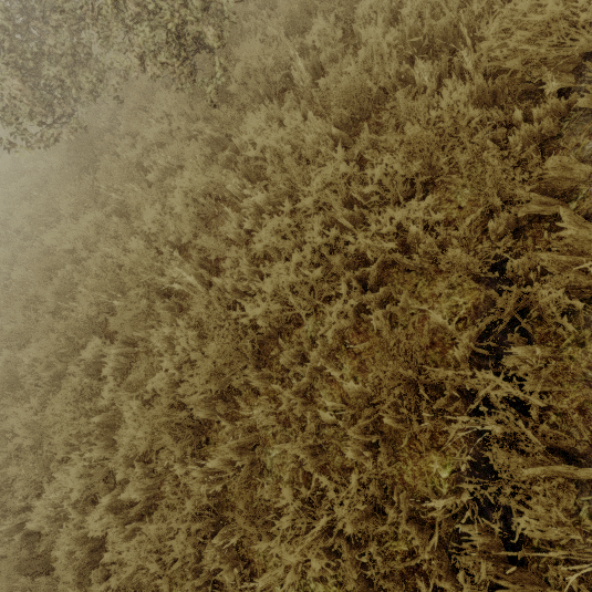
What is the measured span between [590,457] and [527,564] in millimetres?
761

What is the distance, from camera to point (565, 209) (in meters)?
2.54

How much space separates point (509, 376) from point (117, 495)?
4050mm

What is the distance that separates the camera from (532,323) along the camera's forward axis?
102 inches

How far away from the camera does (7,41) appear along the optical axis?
495 centimetres

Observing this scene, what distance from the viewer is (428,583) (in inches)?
97.0

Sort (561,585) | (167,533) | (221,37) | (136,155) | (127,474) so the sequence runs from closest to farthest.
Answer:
(561,585), (167,533), (127,474), (221,37), (136,155)

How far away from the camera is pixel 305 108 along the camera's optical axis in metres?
4.13

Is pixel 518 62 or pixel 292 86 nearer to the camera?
pixel 518 62

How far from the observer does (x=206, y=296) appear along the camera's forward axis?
12.5ft

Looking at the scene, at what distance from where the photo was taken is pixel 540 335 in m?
2.53

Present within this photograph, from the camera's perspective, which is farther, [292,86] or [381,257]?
[292,86]

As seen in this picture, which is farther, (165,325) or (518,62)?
(165,325)

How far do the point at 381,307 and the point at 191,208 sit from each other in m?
2.60

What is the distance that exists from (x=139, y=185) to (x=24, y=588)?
17.7 feet

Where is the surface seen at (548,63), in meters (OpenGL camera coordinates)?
(1.95, 1.81, -2.76)

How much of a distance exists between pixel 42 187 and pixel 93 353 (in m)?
5.52

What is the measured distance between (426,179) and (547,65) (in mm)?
1166

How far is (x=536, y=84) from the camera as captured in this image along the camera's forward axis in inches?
114

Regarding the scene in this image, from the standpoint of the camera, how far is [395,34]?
3.28m

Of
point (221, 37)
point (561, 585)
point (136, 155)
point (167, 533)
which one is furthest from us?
point (136, 155)

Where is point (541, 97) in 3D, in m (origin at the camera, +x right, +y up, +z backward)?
(2.02, 1.64, -2.95)

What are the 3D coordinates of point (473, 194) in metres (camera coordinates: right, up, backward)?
(1.50, 0.87, -3.04)
